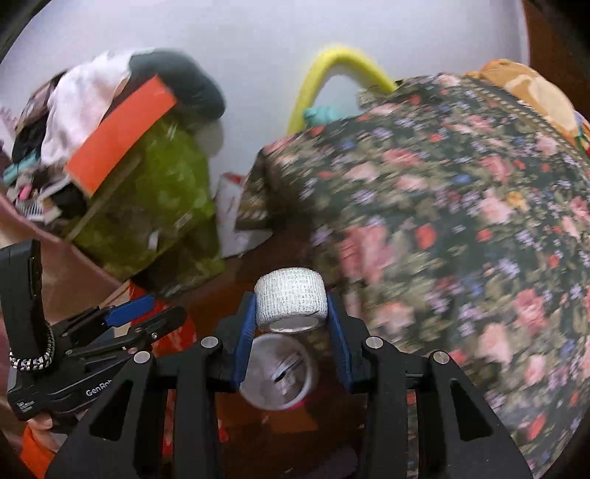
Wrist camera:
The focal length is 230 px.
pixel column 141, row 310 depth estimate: 18.4 centimeters
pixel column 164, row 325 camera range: 14.5 centimeters
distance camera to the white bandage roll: 10.5 centimeters
